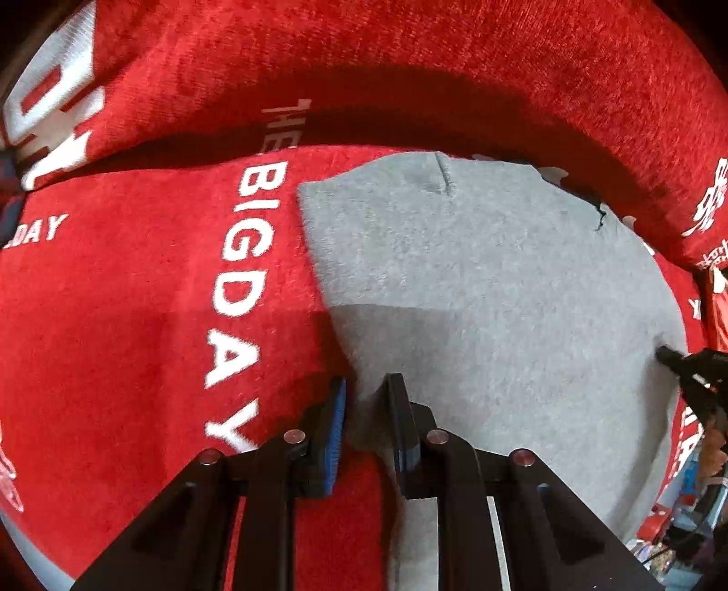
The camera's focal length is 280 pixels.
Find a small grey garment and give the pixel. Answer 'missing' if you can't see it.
[492, 291]

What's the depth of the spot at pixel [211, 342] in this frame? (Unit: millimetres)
152mm

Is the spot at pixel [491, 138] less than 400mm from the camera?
Yes

